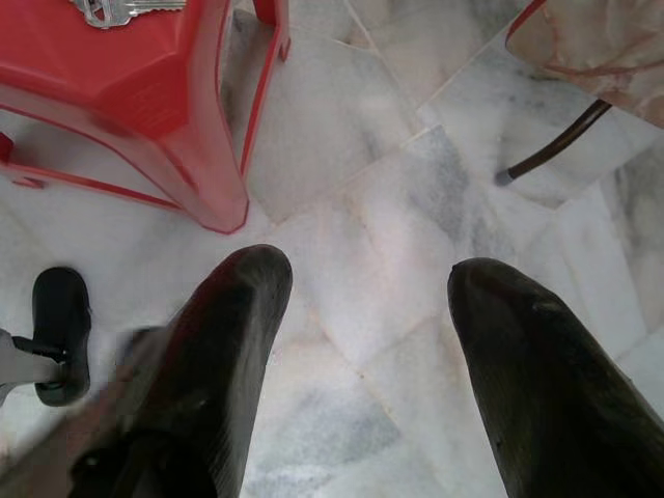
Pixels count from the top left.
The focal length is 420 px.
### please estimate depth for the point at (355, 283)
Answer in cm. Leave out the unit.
66.3

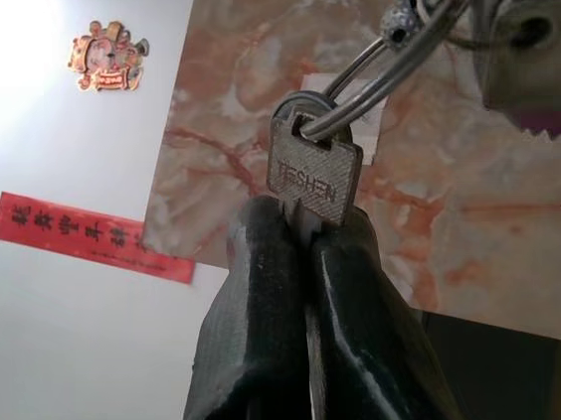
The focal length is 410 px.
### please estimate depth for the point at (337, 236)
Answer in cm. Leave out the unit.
7.4

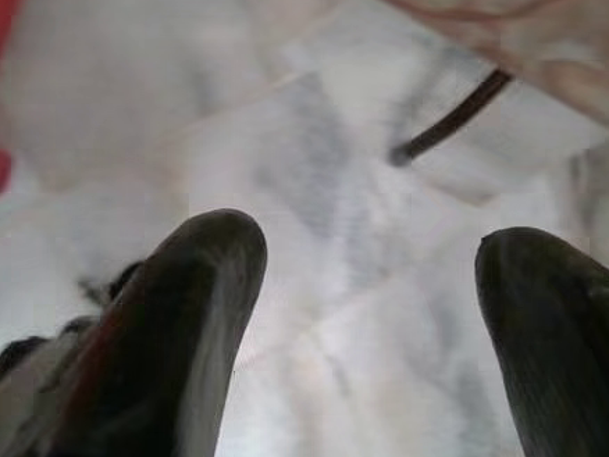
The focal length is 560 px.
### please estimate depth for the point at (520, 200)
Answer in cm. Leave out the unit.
71.5

